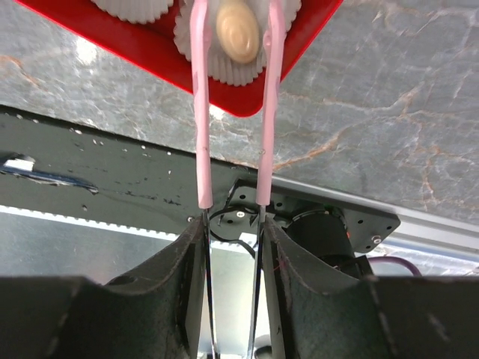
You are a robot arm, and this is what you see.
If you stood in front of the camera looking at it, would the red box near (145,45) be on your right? Yes
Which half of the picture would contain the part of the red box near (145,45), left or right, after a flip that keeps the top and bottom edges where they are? Right
